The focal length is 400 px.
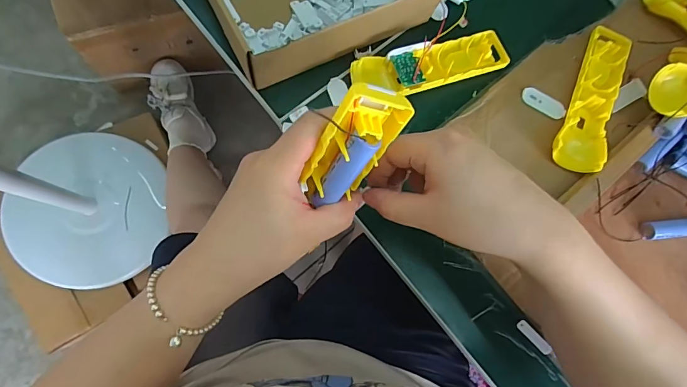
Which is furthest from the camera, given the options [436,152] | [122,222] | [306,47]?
[122,222]

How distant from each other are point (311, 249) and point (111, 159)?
0.89 m

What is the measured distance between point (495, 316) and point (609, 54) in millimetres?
305

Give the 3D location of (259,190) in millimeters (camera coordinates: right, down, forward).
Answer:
(-51, -2, 239)

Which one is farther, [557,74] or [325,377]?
[557,74]

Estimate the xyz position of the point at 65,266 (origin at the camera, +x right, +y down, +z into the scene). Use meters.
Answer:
(-0.624, 0.163, 0.888)

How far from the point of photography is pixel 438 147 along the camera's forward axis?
247 millimetres

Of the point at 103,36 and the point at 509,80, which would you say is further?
the point at 103,36

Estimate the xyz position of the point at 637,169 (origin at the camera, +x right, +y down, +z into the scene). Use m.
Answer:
(0.304, -0.025, 0.409)

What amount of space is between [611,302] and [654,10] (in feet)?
1.24

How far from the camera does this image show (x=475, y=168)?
0.24m

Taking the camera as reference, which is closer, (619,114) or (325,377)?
(325,377)

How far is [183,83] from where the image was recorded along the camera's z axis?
0.98m

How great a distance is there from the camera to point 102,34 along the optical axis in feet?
2.72

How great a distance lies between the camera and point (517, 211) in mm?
235

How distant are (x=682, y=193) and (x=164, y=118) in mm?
979

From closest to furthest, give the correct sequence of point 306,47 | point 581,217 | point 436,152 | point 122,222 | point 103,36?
point 436,152
point 306,47
point 581,217
point 103,36
point 122,222

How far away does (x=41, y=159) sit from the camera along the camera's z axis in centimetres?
91.6

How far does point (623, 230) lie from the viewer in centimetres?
40.8

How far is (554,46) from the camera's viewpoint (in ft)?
1.45

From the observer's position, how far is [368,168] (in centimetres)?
26.6

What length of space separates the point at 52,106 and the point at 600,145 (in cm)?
122.4

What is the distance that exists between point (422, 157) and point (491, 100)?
0.682ft
